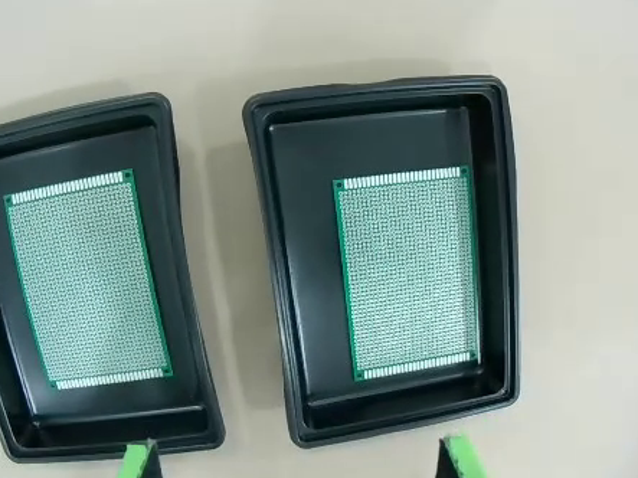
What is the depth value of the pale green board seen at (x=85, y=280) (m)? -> I'd say 0.272 metres.
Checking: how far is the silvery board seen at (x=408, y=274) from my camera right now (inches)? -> It's 11.6 inches away.
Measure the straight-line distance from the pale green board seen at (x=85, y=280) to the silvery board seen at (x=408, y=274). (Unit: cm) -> Close to 18.3 centimetres.
